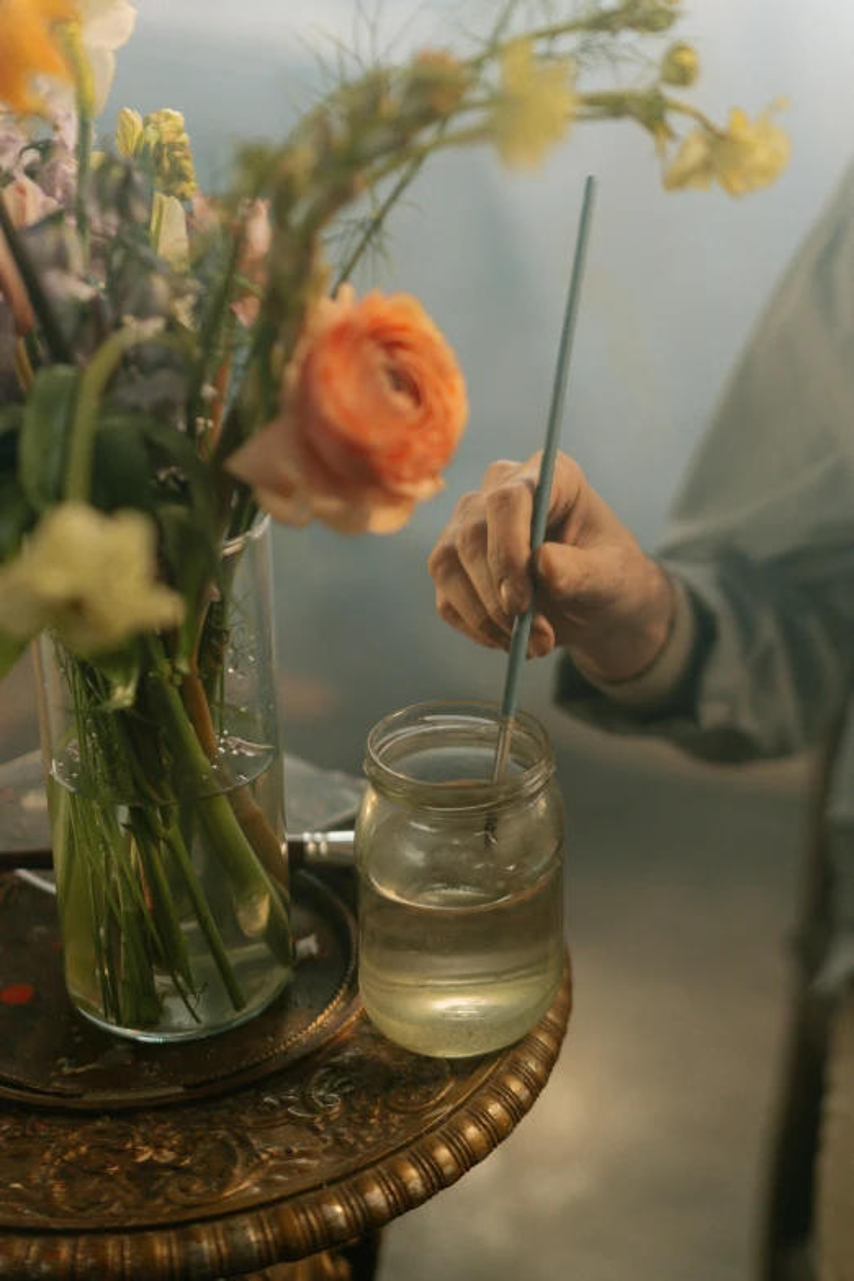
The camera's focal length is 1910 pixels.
Q1. What's the actual width across the orange ranunculus flower @ x=360, y=419 in centimeters?
A1. 7.0

Q2. How wide do my fingers need to spread to hold the glass vase @ x=170, y=817 in centimeters?
A2. 8.1

Q3. Which object has the greater depth, the orange ranunculus flower @ x=360, y=419 or the glass vase @ x=170, y=817?
A3. glass vase

